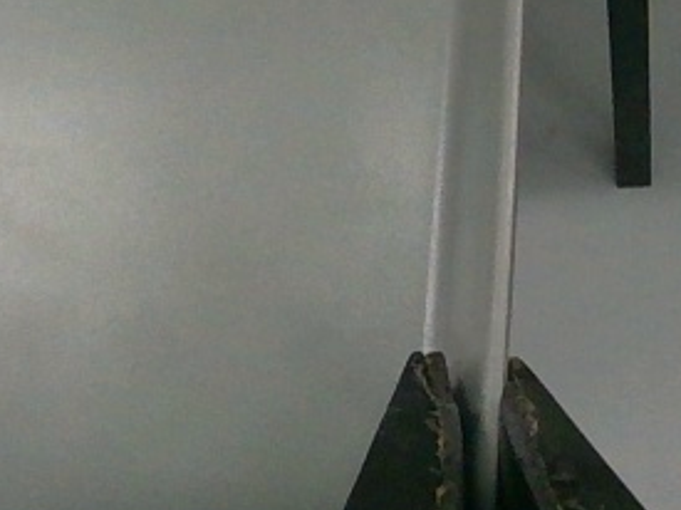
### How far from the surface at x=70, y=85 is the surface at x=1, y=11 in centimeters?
1.6 cm

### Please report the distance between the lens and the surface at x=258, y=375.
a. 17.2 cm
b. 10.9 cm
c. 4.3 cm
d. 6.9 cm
b. 10.9 cm

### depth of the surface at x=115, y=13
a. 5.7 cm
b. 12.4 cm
b. 12.4 cm

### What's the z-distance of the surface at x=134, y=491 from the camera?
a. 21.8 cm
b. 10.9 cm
b. 10.9 cm

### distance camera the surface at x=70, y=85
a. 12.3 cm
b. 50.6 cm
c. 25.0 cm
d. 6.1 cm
a. 12.3 cm

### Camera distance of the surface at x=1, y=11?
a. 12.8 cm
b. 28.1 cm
a. 12.8 cm

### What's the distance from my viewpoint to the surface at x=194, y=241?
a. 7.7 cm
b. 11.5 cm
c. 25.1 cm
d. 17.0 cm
b. 11.5 cm

